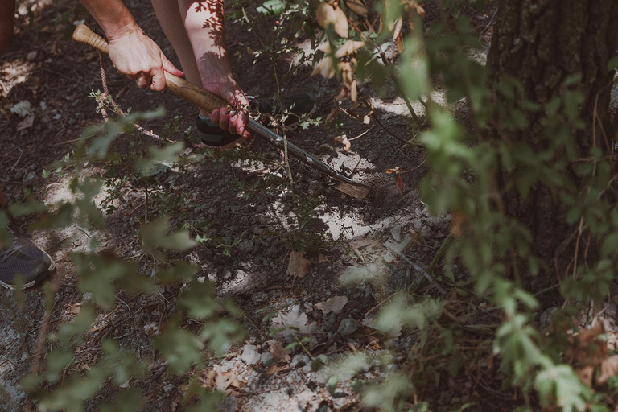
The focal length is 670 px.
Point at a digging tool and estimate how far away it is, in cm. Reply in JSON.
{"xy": [252, 125], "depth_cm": 100.5}
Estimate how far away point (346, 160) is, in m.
1.11
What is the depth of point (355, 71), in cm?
72.9
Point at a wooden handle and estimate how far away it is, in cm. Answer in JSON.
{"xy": [170, 79], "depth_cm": 103.0}
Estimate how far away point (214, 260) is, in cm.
99.3
